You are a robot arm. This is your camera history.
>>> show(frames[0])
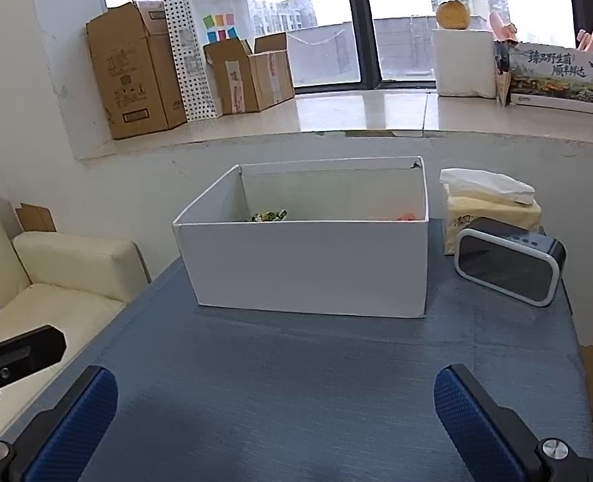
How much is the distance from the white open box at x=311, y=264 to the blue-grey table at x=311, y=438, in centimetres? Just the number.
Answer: 17.9
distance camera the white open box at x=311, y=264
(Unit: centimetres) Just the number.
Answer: 40.1
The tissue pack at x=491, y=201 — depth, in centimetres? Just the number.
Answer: 44.8
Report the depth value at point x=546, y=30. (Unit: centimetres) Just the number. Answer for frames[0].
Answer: 83.8
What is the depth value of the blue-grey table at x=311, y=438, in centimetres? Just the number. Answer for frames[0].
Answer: 29.1
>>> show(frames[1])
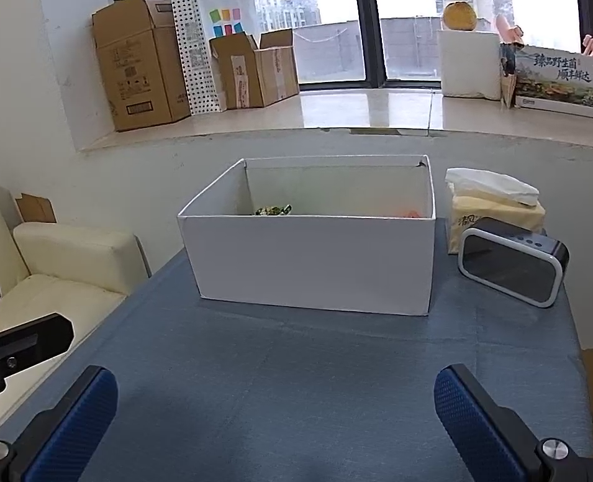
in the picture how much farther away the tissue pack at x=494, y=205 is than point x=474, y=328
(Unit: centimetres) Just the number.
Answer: 7.7
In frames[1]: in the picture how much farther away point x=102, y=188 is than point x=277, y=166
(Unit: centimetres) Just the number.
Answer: 38.1
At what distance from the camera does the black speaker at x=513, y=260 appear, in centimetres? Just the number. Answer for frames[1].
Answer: 38.9
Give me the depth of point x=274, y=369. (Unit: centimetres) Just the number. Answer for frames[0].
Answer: 36.8
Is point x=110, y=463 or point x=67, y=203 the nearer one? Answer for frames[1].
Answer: point x=110, y=463
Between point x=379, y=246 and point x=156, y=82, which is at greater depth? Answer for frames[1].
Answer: point x=156, y=82
